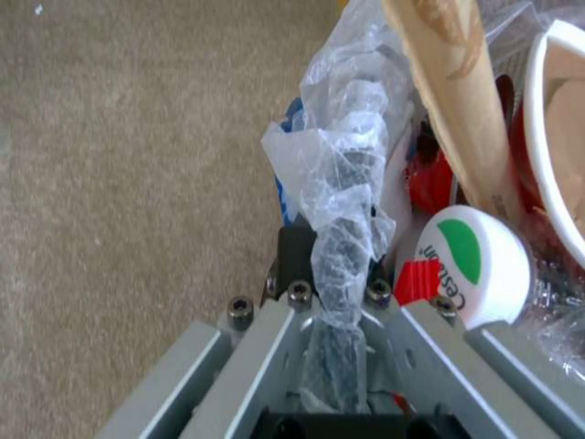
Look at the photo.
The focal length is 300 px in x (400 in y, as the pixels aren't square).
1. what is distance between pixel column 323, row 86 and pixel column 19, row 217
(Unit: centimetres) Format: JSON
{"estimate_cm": 38.9}
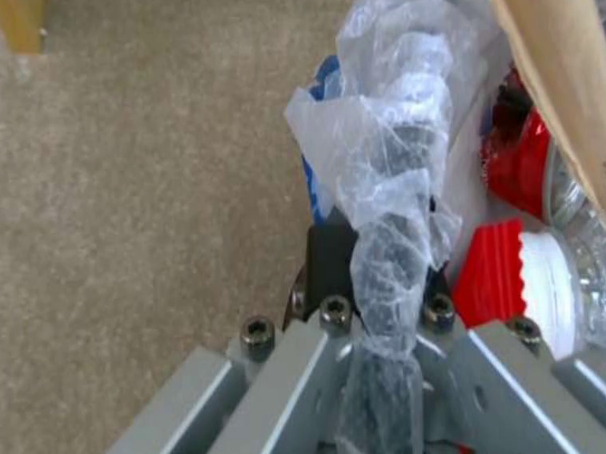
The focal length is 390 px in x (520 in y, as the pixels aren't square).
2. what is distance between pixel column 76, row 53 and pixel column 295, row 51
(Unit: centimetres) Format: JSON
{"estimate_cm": 23.5}
